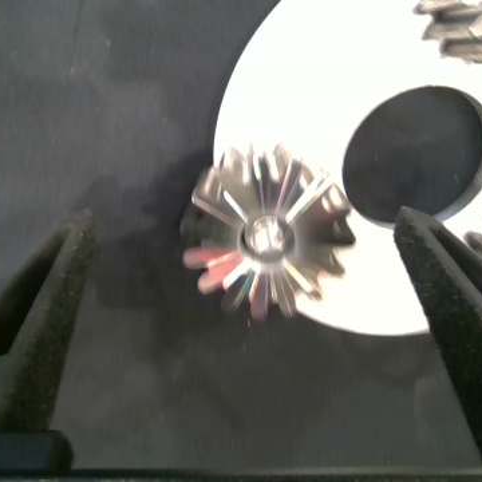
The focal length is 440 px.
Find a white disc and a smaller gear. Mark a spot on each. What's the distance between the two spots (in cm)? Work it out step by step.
White disc: at (338, 54), depth ≈ 13.5 cm
Smaller gear: at (263, 221), depth ≈ 13.4 cm
Difference in the image plane ≈ 5.7 cm
Depth difference = 13.5 - 13.4 = 0.1 cm
Distance = √(difference in the image plane² + depth difference²) = √(5.7² + 0.1²) = 5.7 cm
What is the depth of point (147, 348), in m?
0.194
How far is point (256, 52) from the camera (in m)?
0.136
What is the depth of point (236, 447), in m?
0.217
